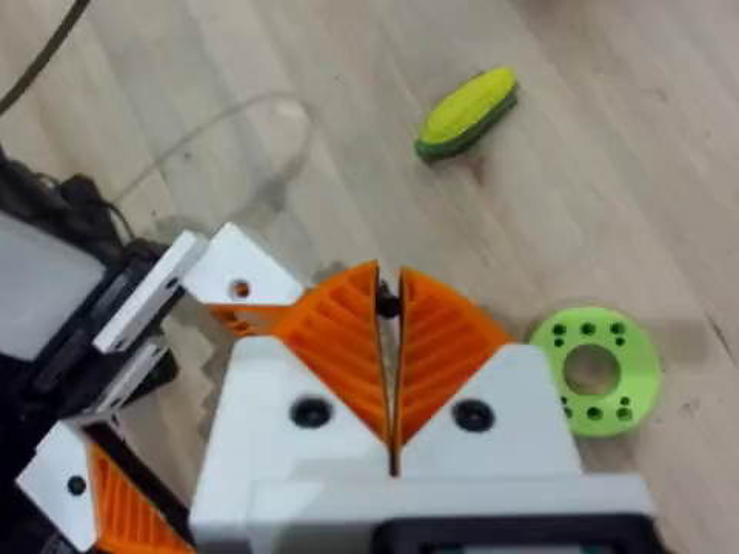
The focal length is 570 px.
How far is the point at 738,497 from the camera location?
375mm

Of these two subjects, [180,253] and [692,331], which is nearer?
[180,253]

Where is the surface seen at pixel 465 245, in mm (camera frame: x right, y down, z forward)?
(72, -24, 424)

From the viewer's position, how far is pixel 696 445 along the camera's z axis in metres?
0.382

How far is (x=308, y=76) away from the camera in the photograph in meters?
0.468

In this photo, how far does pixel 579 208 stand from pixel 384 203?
14.5 centimetres

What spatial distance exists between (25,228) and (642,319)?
1.222 ft

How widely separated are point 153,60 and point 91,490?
373mm

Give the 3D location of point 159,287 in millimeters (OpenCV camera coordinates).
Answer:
(-98, 5, 266)

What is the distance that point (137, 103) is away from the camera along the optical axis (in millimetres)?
502

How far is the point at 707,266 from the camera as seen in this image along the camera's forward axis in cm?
38.9

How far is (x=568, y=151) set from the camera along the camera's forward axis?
0.415 meters

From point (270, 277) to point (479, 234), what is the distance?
0.662ft

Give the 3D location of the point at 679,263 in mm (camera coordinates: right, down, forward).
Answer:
(216, -9, 393)

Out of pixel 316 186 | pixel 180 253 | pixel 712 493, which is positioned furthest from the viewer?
pixel 316 186

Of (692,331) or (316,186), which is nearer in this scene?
(692,331)

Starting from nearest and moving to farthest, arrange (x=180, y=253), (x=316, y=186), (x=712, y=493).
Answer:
(x=180, y=253) → (x=712, y=493) → (x=316, y=186)

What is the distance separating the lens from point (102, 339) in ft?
0.883

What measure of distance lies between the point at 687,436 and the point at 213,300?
12.79 inches

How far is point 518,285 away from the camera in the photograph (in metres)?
0.414

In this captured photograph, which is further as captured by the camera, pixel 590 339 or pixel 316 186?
pixel 316 186

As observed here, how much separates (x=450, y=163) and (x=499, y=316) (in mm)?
122

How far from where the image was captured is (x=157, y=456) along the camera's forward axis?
1.538 feet
